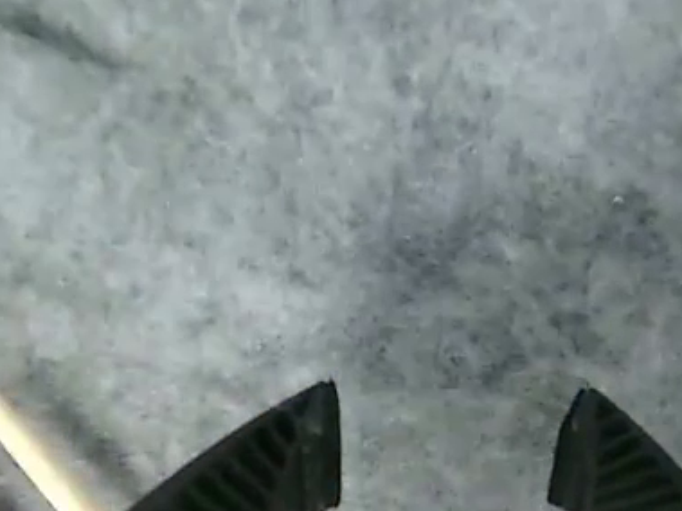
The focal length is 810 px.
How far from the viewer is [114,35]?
0.411 feet

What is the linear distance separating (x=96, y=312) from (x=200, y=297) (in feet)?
0.057

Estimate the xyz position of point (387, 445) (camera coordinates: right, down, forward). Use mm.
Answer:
(8, 32, 136)

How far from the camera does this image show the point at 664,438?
0.430ft

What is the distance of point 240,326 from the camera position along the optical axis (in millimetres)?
133

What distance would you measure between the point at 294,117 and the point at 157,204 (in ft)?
0.084

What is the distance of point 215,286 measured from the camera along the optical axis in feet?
0.433

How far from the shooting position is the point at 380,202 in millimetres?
127

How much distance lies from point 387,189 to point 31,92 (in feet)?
0.185

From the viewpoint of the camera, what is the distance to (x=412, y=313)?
130 millimetres

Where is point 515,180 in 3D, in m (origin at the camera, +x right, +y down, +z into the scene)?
(0.027, -0.012, 0.125)

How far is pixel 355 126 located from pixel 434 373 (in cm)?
4.2

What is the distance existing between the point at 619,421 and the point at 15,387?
9.7 cm

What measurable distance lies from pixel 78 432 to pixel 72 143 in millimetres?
48

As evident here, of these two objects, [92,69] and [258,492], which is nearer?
[258,492]

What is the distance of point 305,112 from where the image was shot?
0.125 meters

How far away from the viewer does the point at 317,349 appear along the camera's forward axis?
133 mm

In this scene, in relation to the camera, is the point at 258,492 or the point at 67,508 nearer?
the point at 258,492

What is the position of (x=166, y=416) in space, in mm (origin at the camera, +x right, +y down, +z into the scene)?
(-29, 27, 138)

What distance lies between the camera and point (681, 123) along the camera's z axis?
0.399 ft
